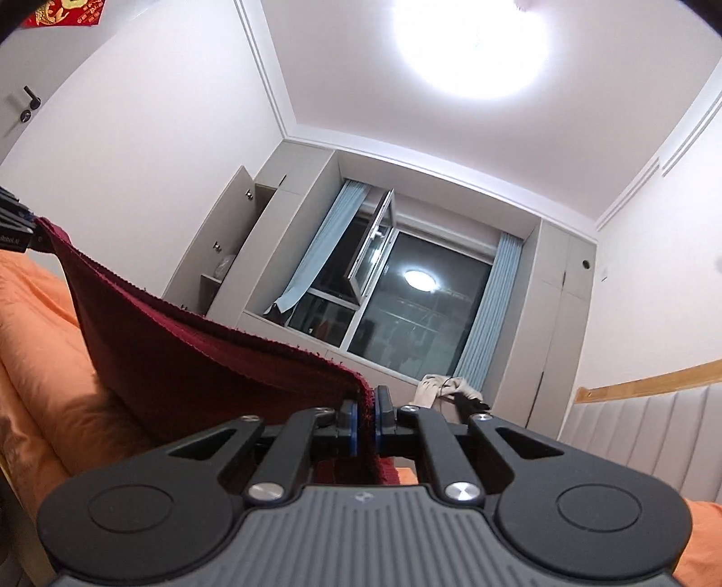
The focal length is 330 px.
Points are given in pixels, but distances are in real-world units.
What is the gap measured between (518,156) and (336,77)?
5.245 ft

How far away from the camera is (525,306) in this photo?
2.270m

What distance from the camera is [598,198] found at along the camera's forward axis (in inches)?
86.74

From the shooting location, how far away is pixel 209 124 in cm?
193.0

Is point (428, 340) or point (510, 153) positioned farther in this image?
point (428, 340)

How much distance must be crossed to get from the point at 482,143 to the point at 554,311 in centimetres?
143.9

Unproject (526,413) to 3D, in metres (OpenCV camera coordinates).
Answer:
(1.095, 0.691, 2.024)

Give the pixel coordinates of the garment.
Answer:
[190, 361]

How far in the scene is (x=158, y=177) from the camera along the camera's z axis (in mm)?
1732

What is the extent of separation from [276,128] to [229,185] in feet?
2.509

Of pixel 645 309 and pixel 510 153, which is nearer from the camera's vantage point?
pixel 645 309

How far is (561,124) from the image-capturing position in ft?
5.890

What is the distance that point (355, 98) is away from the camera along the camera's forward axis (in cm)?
238.7

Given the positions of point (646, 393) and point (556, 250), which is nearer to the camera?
point (646, 393)

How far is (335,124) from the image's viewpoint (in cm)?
275.8

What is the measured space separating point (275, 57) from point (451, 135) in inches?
63.69

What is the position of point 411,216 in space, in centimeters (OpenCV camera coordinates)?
(45.6, -95.1, 322.3)

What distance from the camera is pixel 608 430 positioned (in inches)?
43.68
